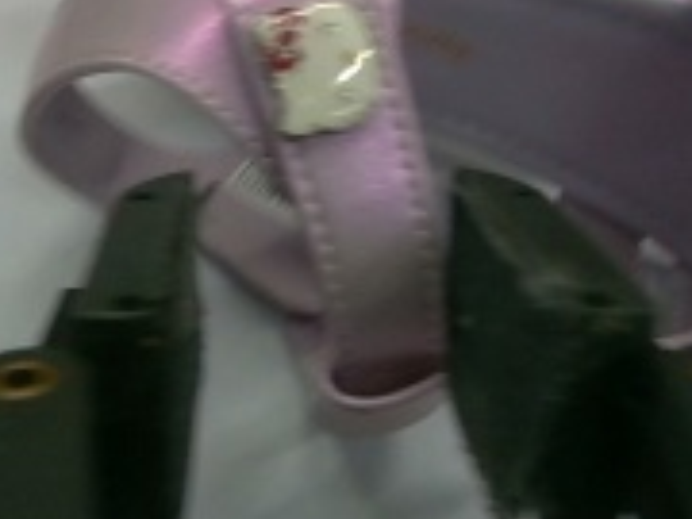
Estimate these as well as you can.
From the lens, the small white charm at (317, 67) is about 8.7 cm away.
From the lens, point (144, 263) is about 8.1 cm away.
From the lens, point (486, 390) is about 8.8 cm away.
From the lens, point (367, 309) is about 9.5 cm away.
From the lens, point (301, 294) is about 14.8 cm away.
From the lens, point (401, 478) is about 13.8 cm away.
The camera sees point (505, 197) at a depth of 9.4 cm.
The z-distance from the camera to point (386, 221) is 9.2 cm.
